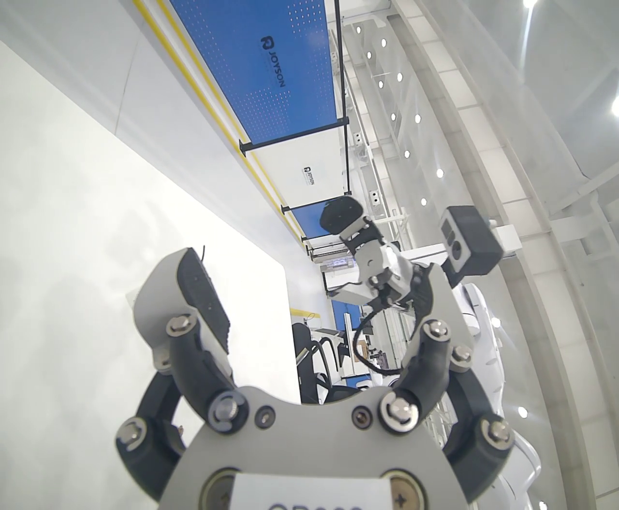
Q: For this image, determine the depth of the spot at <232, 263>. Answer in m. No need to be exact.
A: about 0.5 m
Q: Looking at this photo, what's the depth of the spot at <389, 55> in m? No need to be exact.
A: about 5.2 m
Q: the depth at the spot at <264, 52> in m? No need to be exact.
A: about 1.6 m
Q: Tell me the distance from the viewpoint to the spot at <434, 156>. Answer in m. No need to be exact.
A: about 5.0 m
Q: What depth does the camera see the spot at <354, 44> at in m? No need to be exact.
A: about 5.5 m
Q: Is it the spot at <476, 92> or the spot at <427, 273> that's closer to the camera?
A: the spot at <427, 273>
